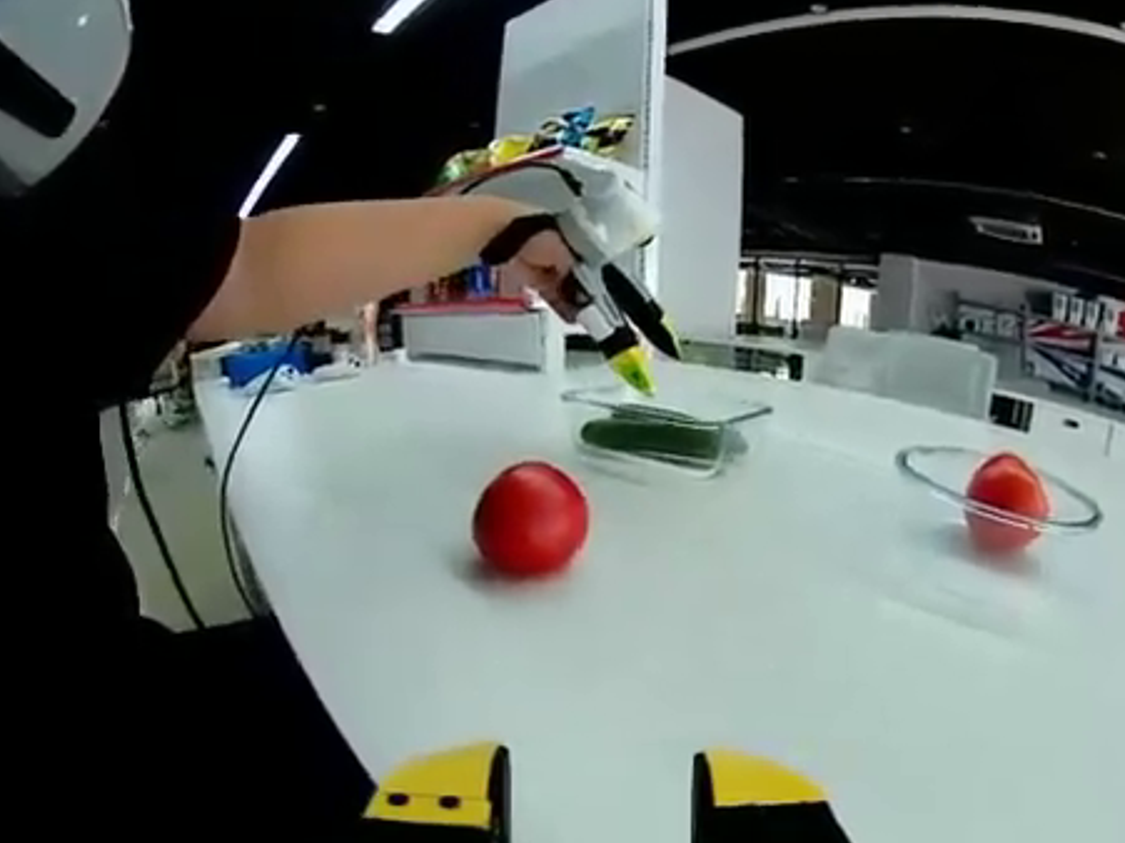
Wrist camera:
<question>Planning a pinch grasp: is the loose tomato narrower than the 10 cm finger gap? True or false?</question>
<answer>true</answer>
